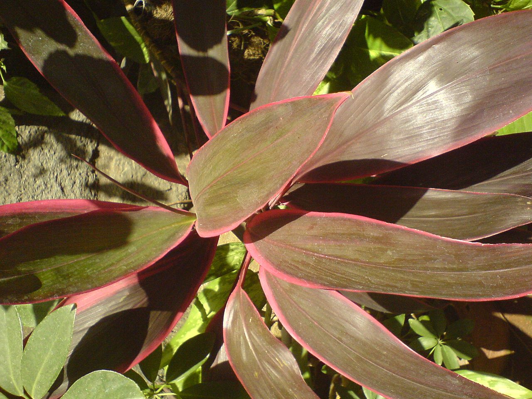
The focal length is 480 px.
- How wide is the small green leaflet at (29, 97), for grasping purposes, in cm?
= 3.2
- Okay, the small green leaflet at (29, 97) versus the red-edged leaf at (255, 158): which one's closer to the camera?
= red-edged leaf
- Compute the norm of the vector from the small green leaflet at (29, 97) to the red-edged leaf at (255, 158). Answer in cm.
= 34.5
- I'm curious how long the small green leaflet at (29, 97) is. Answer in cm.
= 7.7
